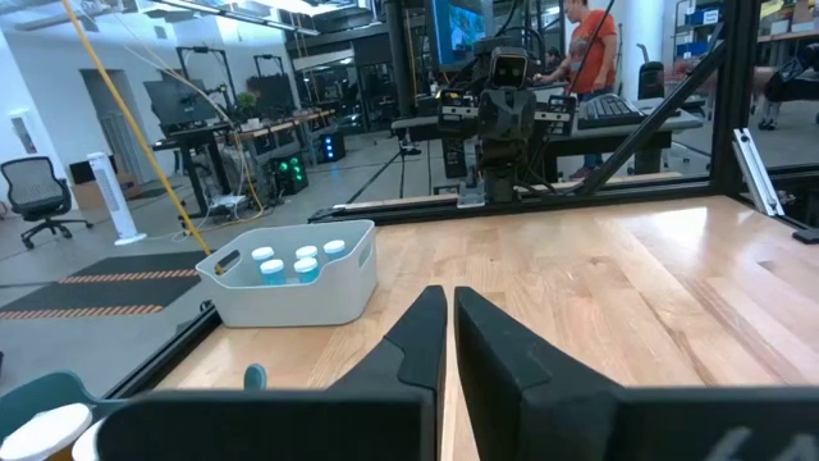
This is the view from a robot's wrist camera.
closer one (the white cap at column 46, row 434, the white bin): the white cap
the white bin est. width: 19.8 centimetres
